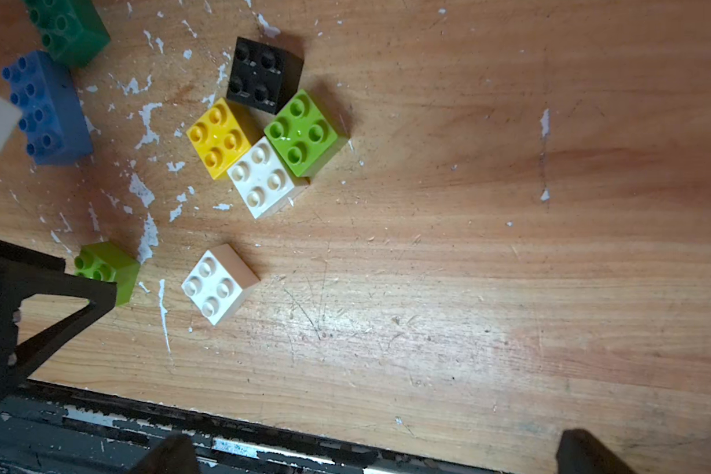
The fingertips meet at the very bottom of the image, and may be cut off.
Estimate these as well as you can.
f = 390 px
nearer jaws the blue brick at x=48, y=108 vs the loose white brick at x=217, y=283 ... The loose white brick.
fingertip line-up move for the yellow brick at x=217, y=139 ... Left 9.4 centimeters, up 3.1 centimeters.
the lego at x=262, y=175 left or right of hand ... Left.
the lego at x=262, y=175 approach-axis distance ahead of gripper ... 14.8 centimeters.
